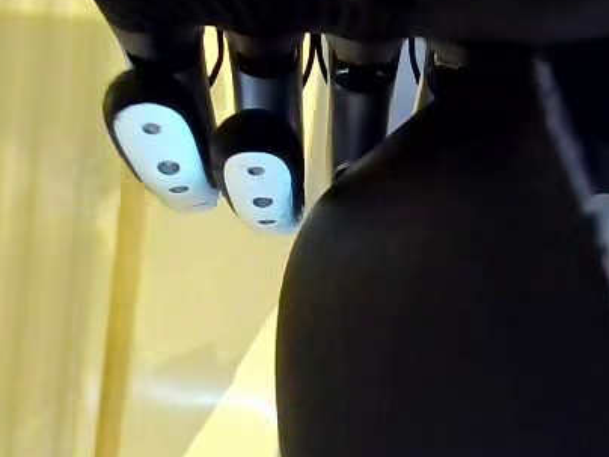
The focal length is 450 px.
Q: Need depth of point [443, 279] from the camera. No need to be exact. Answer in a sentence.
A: Along the camera's viewing axis, point [443, 279] is 61 mm out.
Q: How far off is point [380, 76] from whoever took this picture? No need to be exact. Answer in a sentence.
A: The depth at point [380, 76] is 105 mm.
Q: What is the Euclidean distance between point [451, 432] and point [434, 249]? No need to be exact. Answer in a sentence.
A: A string stretched from point [451, 432] to point [434, 249] would measure 25 mm.
